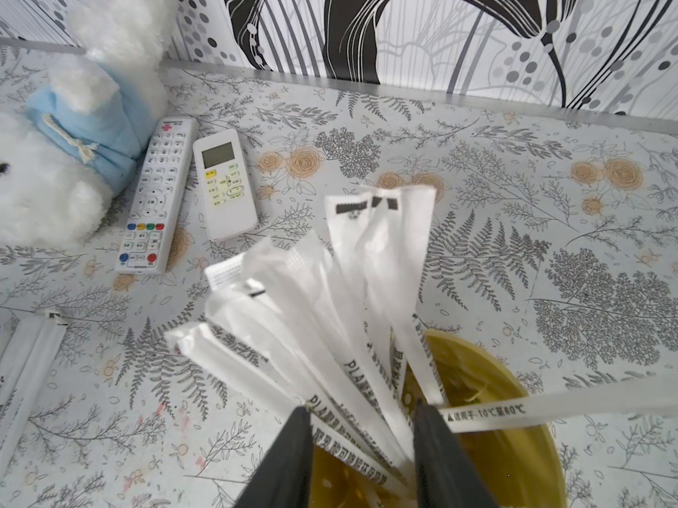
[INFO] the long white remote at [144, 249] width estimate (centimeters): 5.1
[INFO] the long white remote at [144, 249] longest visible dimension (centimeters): 17.8
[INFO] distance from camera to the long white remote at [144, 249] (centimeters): 33.1
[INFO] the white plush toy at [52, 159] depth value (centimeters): 29.5
